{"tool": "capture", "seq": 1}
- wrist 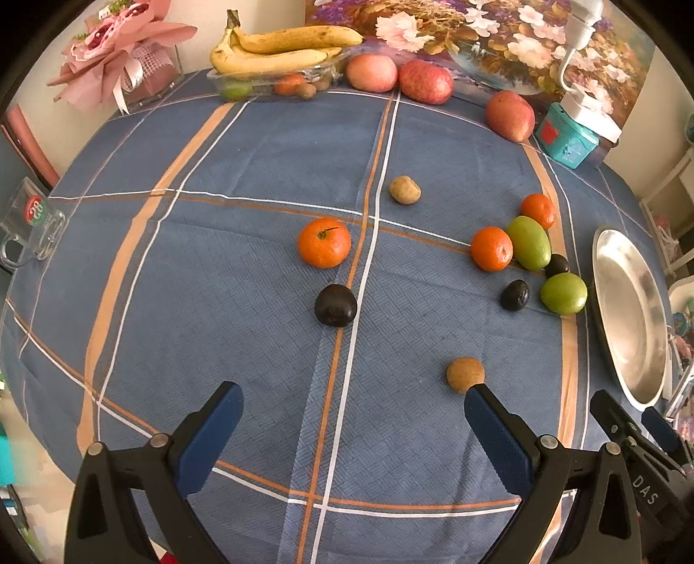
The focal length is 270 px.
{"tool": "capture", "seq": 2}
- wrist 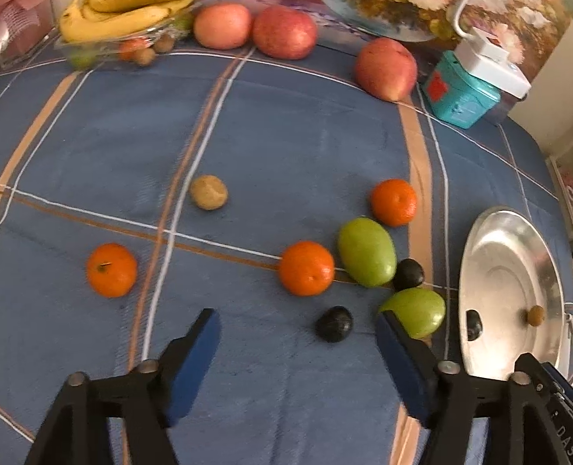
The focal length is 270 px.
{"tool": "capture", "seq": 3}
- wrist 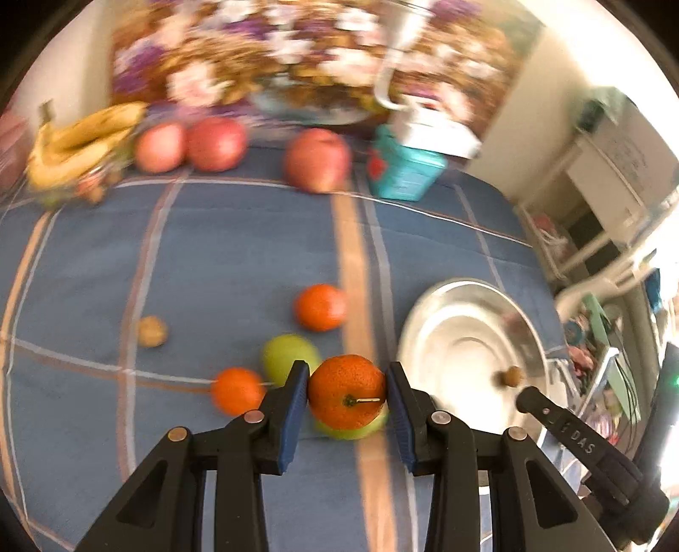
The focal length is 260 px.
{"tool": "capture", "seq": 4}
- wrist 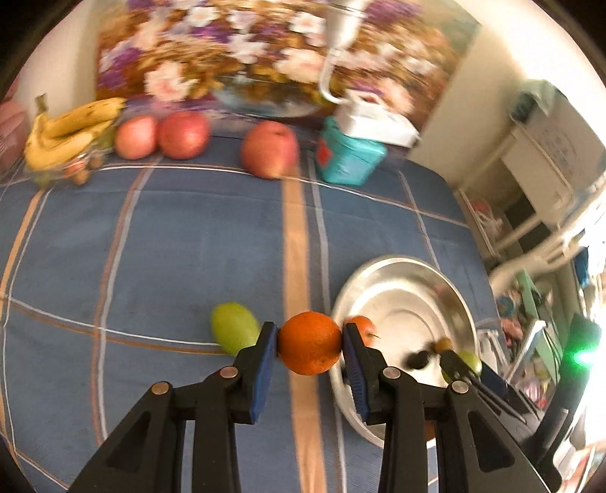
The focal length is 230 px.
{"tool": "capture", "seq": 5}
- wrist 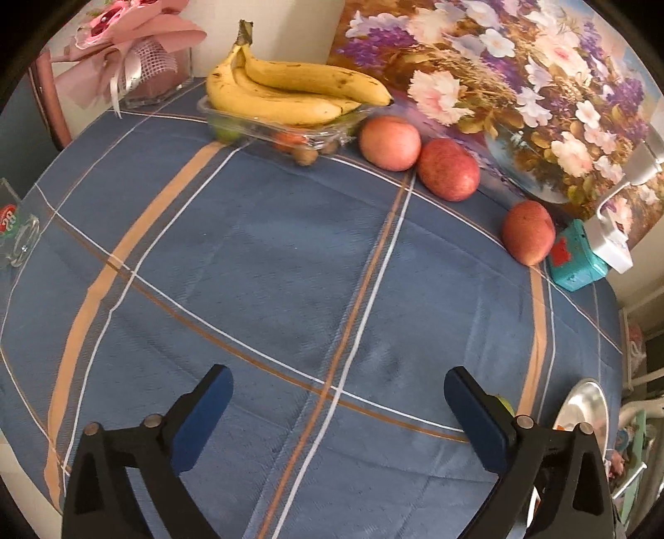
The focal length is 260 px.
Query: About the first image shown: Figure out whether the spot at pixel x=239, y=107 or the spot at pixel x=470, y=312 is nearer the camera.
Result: The spot at pixel x=470, y=312 is in front.
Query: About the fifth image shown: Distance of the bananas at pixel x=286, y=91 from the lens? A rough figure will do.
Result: About 22 centimetres.
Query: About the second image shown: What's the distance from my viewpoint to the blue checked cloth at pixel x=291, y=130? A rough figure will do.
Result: 24 centimetres from the camera.
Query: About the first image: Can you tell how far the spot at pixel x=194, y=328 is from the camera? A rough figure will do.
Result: That's 18 centimetres.
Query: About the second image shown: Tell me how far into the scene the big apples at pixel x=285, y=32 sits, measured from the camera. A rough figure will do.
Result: About 24 centimetres from the camera.
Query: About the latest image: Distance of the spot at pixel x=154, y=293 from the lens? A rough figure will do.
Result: 18 centimetres from the camera.
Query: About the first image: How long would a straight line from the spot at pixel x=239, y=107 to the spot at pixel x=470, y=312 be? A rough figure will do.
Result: approx 38 centimetres
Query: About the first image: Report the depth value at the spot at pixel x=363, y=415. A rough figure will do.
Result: Depth: 16 centimetres.
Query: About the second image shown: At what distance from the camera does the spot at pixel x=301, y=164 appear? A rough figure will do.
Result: 23 centimetres, roughly.
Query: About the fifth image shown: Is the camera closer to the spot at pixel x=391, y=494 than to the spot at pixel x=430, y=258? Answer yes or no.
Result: yes
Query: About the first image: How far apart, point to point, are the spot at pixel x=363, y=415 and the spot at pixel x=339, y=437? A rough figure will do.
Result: It comes to 2 centimetres.
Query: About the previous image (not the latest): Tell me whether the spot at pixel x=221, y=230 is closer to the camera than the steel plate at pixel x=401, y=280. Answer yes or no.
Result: yes
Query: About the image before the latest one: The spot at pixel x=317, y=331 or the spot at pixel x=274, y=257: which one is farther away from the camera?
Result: The spot at pixel x=274, y=257, by depth.
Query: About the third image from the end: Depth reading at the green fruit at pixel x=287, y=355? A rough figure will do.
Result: About 18 centimetres from the camera.
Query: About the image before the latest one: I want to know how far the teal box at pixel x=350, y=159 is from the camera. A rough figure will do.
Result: It's about 30 centimetres away.
